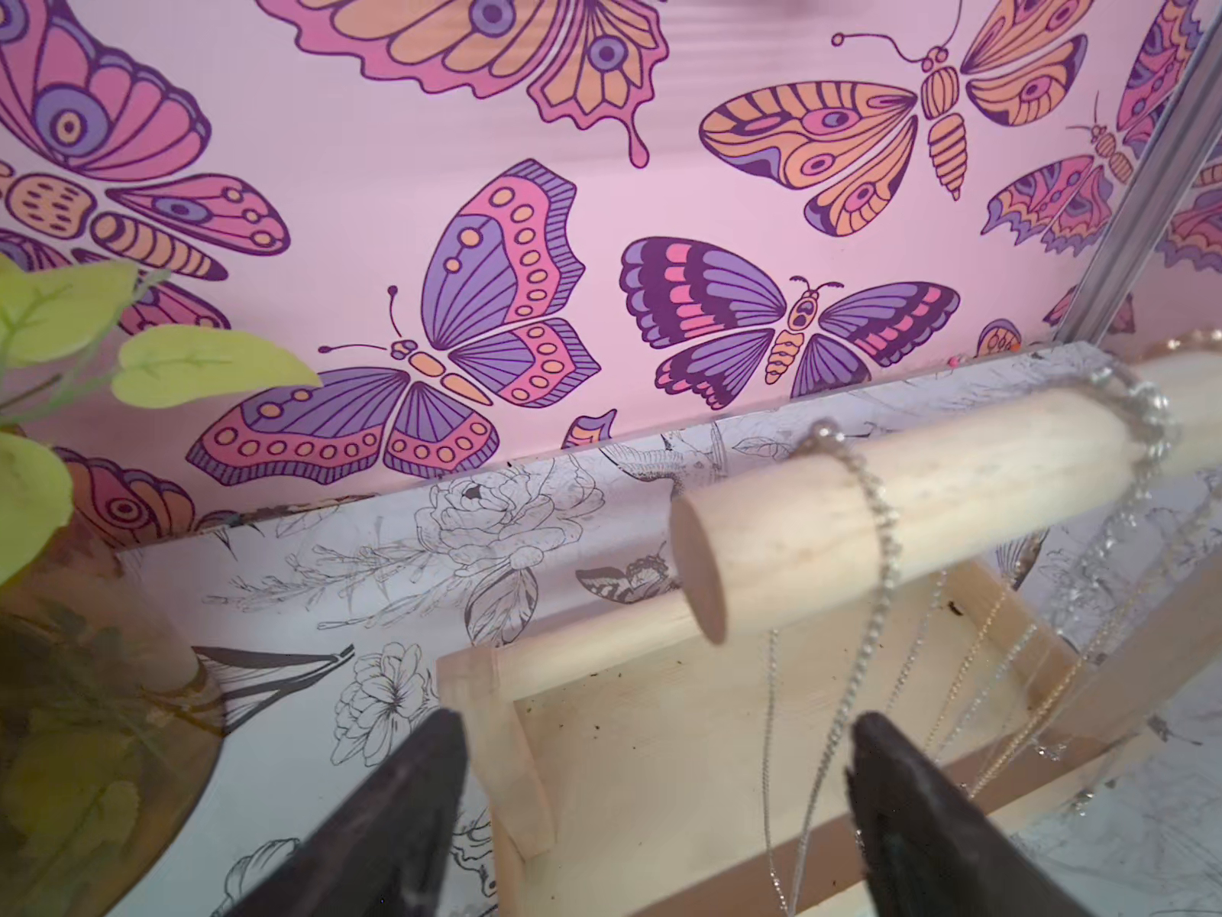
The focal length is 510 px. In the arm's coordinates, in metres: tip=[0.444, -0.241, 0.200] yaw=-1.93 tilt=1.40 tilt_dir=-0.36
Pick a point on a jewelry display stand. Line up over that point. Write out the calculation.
Jewelry display stand: at (661, 816)
Where the gripper would land: below the picture
Gap right in the picture: about 0.002 m
Gap up in the picture: about 0.053 m
Picture right, in the arm's axes = (cos(yaw), sin(yaw)) = (cos(-1.93), sin(-1.93)) = (-0.352, -0.936)
Picture up, in the arm's axes = (-sin(yaw), cos(yaw)) = (0.936, -0.352)
Move = gap right * picture right + gap up * picture up = 0.002 * (-0.352, -0.936) + 0.053 * (0.936, -0.352) = (0.049, -0.021) m
Target = tip + move = (0.444, -0.241) + (0.049, -0.021) = (0.493, -0.262) m
Distance to move = sqrt(0.049^2 + (-0.021)^2) = 0.053 m
Lined up before the move (within 0.02 m)? 0.053 >= 0.02, so no
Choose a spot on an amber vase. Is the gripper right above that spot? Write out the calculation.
Amber vase: at (85, 698)
Where the gripper would land: below the picture
Gap right in the picture: about -0.267 m
Gap up in the picture: about 0.079 m
Picture right, in the arm's axes = (cos(yaw), sin(yaw)) = (cos(-1.93), sin(-1.93)) = (-0.352, -0.936)
Picture up, in the arm's axes = (-sin(yaw), cos(yaw)) = (0.936, -0.352)
Move = gap right * picture right + gap up * picture up = -0.267 * (-0.352, -0.936) + 0.079 * (0.936, -0.352) = (0.168, 0.222) m
Target = tip + move = (0.444, -0.241) + (0.168, 0.222) = (0.612, -0.019) m
Distance to move = sqrt(0.168^2 + 0.222^2) = 0.278 m
Lined up (within 0.02 m)? 0.278 >= 0.02, so no
